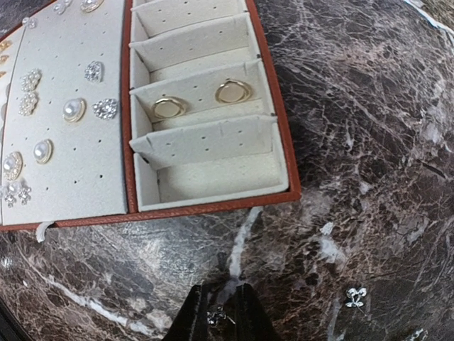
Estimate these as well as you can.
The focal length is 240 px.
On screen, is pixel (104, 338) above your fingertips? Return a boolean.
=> false
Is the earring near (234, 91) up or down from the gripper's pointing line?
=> up
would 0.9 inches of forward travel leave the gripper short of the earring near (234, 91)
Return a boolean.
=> true
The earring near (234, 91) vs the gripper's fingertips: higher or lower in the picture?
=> higher
